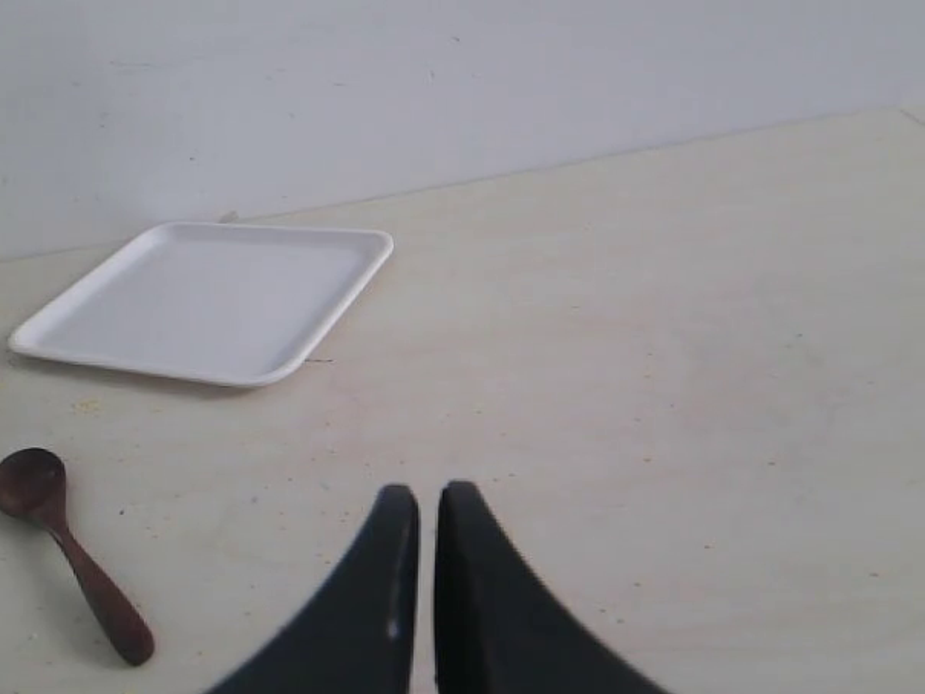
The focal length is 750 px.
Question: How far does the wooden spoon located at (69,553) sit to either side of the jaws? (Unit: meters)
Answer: 0.182 to the left

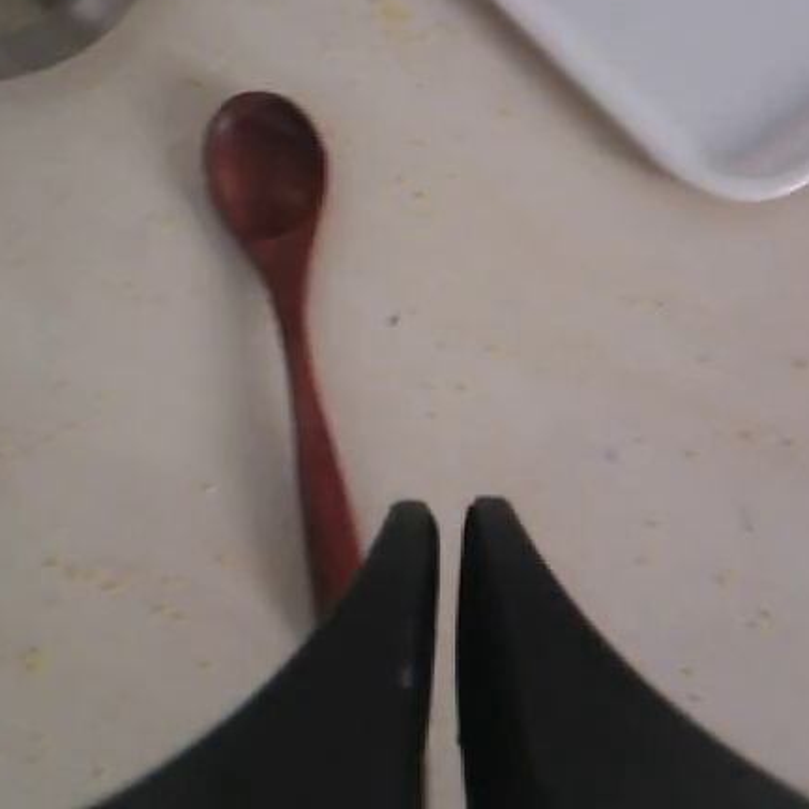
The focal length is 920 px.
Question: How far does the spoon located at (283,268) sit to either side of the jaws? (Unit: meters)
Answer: 0.051 to the left

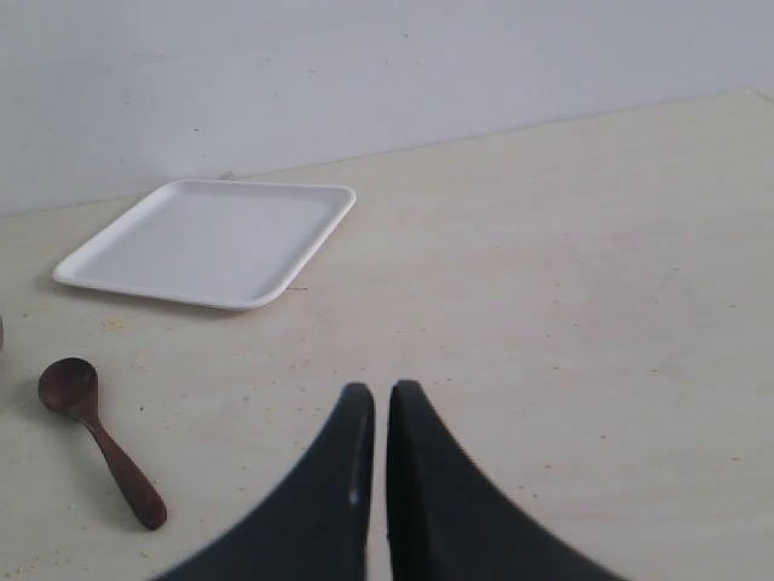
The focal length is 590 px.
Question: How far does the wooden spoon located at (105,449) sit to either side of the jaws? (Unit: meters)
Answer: 0.174 to the left

